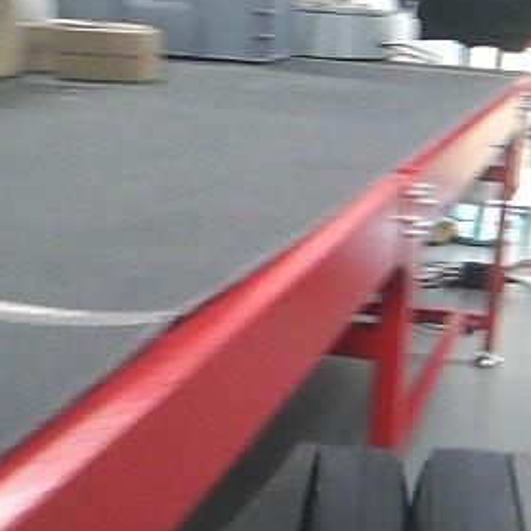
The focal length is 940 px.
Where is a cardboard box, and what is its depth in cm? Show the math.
Position in the image: (100, 52)
Opposite edges: (54, 51), (163, 51)
Apparent span = 163 − 54 = 109 px
Physical span ≈ 21.1 cm
Distance = focal length × physical span / apparent span = 940 × 21.1 / 109 = 182.0 cm
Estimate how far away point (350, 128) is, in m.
1.49
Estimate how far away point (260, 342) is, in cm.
65.4
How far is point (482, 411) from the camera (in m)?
2.44
